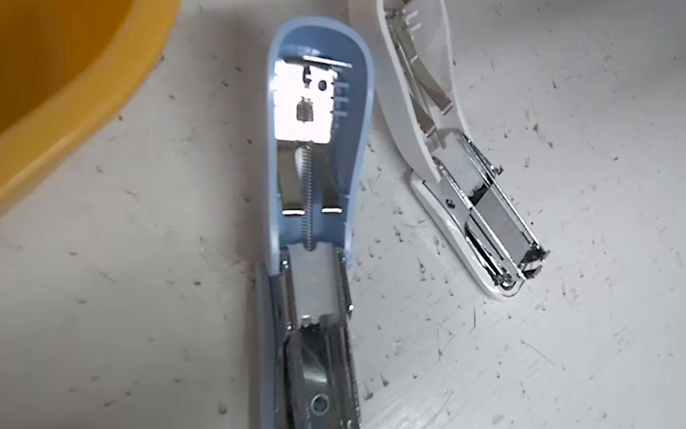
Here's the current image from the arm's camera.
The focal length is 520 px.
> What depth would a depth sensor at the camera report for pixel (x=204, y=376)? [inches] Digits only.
5.7
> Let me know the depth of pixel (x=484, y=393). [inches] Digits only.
7.0
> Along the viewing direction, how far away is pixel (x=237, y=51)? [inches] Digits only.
6.6
